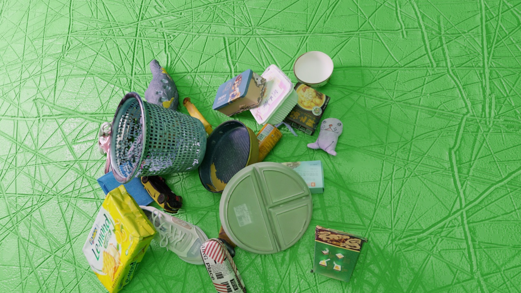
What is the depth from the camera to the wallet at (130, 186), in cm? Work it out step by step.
Opposite edges: (97, 181), (153, 199)
Actual span parallel to the image plane ~ 16.0 cm
Apparent span = sqrt((153 - 97)**2 + (199 - 181)**2) = 59 px
Focal length ~ 370 px
Depth = focal length * actual span / apparent span = 370 * 16.0 / 59 = 100.3 cm
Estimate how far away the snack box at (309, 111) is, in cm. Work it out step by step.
Opposite edges: (314, 88), (295, 128)
Actual span parallel to the image plane ~ 12.2 cm
Apparent span = sqrt((314 - 295)**2 + (128 - 88)**2) = 44 px
Depth = focal length * actual span / apparent span = 370 * 12.2 / 44 = 102.6 cm
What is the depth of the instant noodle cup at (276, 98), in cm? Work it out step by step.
Opposite edges: (288, 77), (255, 119)
Actual span parallel to the image plane ~ 14.5 cm
Apparent span = sqrt((288 - 255)**2 + (119 - 77)**2) = 53 px
Depth = focal length * actual span / apparent span = 370 * 14.5 / 53 = 101.2 cm
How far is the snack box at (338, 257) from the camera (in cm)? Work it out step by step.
Opposite edges: (315, 227), (366, 241)
Actual span parallel to the image plane ~ 12.0 cm
Apparent span = sqrt((366 - 315)**2 + (241 - 227)**2) = 53 px
Depth = focal length * actual span / apparent span = 370 * 12.0 / 53 = 83.8 cm
